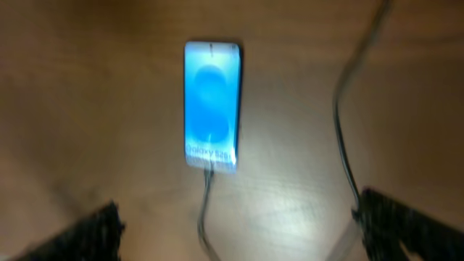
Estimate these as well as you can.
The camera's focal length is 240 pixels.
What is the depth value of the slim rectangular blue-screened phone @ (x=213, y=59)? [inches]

10.8 in

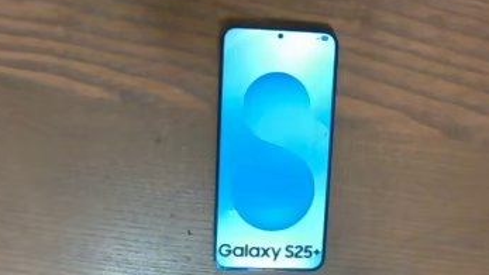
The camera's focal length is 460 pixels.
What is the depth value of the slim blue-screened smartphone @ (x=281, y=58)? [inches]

11.5 in

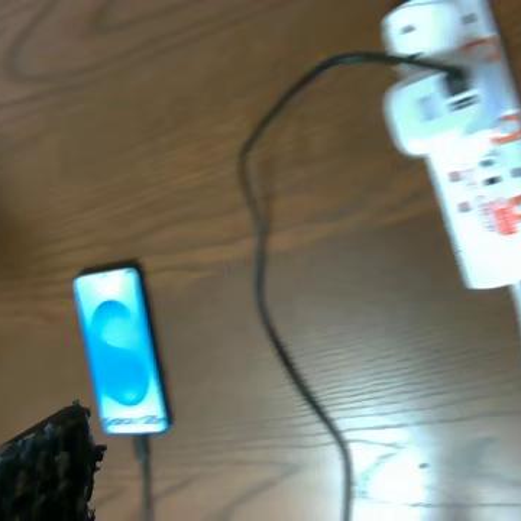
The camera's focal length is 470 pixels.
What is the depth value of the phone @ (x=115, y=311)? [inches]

17.0 in

